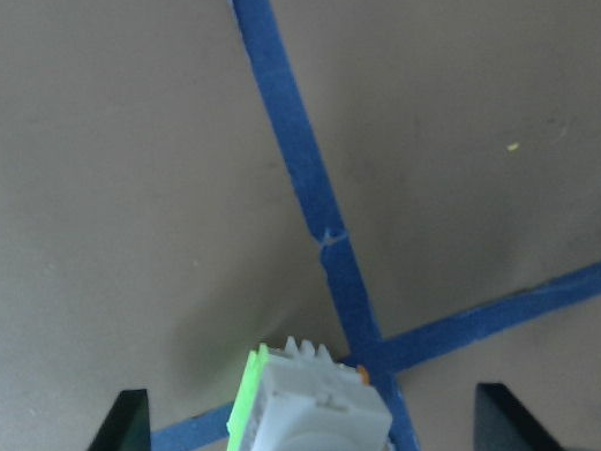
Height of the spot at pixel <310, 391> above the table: 1.1 in
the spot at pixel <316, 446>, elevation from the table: 1.3 in
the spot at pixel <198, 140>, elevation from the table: 0.0 in
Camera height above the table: 5.7 in
